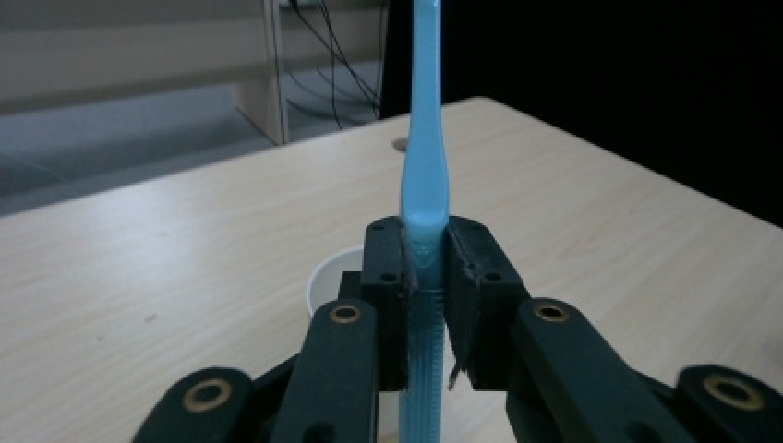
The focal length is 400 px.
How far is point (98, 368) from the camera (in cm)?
26.4
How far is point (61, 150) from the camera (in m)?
1.270
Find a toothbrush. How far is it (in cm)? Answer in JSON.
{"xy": [425, 172], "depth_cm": 9.0}
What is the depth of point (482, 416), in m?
0.263
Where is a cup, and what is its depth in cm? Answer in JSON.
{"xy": [344, 261], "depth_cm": 23.8}
